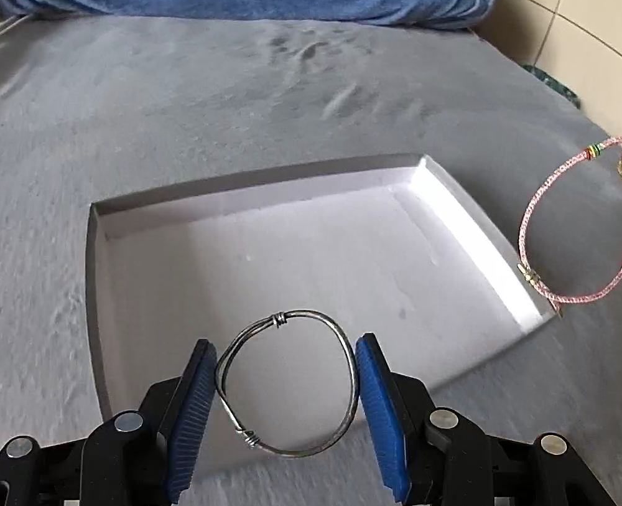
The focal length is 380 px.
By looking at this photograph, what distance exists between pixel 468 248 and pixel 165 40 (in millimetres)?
566

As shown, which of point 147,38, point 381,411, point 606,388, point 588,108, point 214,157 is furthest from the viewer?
point 588,108

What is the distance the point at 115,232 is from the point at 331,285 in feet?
0.53

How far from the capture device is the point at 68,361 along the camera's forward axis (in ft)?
0.63

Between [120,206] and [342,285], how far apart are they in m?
0.17

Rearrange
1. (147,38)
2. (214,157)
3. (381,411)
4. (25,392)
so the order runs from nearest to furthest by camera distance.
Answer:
1. (381,411)
2. (25,392)
3. (214,157)
4. (147,38)

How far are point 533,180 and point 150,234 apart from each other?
447mm

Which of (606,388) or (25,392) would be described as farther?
(606,388)

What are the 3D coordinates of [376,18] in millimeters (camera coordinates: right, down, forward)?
(168, -569, 802)

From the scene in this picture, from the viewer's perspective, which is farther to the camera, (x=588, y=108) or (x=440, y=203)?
(x=588, y=108)

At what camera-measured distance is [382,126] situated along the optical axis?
443 millimetres

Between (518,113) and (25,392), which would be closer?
(25,392)

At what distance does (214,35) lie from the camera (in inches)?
23.02

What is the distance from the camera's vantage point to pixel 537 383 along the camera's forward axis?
239 millimetres

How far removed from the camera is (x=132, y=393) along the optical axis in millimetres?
189

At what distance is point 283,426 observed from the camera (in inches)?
7.73

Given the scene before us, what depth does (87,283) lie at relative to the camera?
193 mm

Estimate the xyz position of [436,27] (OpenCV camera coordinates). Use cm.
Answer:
(34.8, -61.0, 87.2)

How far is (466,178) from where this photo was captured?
0.40 meters

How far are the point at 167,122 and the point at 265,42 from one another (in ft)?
1.01

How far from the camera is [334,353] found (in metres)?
0.23

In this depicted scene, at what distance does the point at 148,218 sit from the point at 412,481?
25.2 cm

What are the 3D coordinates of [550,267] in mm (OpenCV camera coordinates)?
(237, 14, 326)
